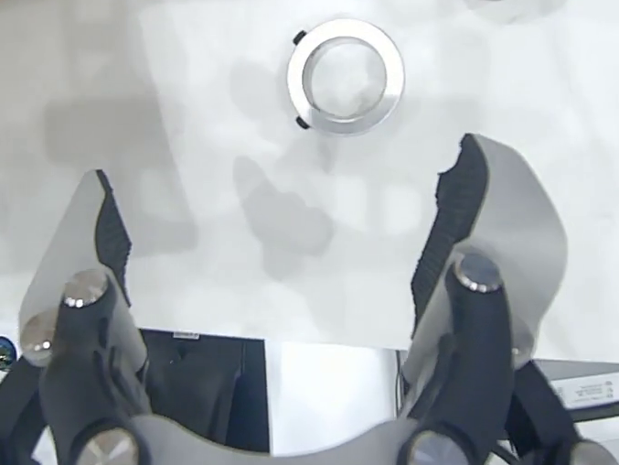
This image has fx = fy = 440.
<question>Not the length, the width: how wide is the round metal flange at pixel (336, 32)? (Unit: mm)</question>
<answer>51</answer>
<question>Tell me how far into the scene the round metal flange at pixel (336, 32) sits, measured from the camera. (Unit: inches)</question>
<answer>7.3</answer>
